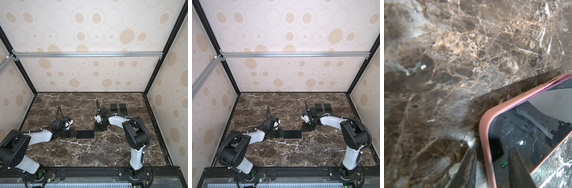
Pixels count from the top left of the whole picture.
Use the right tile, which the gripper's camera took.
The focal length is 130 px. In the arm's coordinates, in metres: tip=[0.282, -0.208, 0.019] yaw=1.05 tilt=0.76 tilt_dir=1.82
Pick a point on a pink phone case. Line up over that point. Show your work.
Pink phone case: at (484, 128)
Spot straight below the gripper: (490, 157)
Offset right in the picture ≈ -0.005 m
Offset up in the picture ≈ 0.020 m
Picture right, in the arm's axes = (cos(yaw), sin(yaw)) = (cos(1.05), sin(1.05)) = (0.498, 0.867)
Picture up, in the arm's axes = (-sin(yaw), cos(yaw)) = (-0.867, 0.498)
Move = offset right · picture right + offset up · picture up = -0.005 · (0.498, 0.867) + 0.020 · (-0.867, 0.498) = (-0.020, 0.006) m
Target = tip + move = (0.282, -0.208) + (-0.020, 0.006) = (0.262, -0.202) m
Distance to move = √((-0.020)² + 0.006²) = 0.021 m
Lined up already (within 0.02 m)? 0.021 ≥ 0.02, so no
